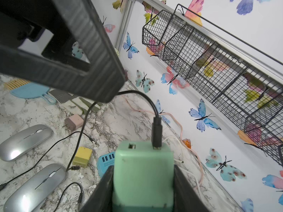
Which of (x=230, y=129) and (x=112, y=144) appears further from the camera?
(x=230, y=129)

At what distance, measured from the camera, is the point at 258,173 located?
44.9cm

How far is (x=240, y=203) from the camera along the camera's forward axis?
50.9 cm

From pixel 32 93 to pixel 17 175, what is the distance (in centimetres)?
25.7

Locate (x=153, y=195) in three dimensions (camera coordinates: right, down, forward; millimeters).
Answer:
(8, 53, 76)

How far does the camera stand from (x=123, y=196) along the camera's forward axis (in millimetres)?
75

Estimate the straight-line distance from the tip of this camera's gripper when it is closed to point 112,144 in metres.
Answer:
0.36

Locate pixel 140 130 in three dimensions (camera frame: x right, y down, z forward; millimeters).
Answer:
(-6, 101, 525)

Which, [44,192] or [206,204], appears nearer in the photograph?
[44,192]

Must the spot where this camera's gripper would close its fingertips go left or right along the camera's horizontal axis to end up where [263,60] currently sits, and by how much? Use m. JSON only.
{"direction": "right", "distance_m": 0.368}

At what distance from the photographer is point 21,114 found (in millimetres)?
363

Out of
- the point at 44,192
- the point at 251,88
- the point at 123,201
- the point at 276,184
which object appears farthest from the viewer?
the point at 276,184

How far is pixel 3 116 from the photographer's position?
0.34m

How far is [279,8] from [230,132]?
382 millimetres

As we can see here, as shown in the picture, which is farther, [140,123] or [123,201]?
[140,123]

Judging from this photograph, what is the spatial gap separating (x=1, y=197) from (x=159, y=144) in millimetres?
382

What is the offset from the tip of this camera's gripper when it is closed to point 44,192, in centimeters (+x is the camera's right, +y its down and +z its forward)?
(-21.6, 13.0, 16.7)

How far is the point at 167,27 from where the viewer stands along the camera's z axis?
0.51 m

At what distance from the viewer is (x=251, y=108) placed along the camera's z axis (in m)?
0.41

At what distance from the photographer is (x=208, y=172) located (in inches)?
21.56

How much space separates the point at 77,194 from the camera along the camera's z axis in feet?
0.99

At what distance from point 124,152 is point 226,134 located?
1.805ft

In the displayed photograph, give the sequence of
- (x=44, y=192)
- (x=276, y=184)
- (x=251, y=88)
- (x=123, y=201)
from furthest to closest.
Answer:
(x=276, y=184), (x=251, y=88), (x=44, y=192), (x=123, y=201)

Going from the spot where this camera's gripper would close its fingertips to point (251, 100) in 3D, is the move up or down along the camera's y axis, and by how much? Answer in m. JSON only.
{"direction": "up", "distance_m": 0.066}

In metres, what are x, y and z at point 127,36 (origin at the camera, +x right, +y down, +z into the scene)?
(-0.087, -0.391, 0.711)

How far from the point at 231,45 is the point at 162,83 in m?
0.30

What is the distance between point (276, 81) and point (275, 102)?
0.06 meters
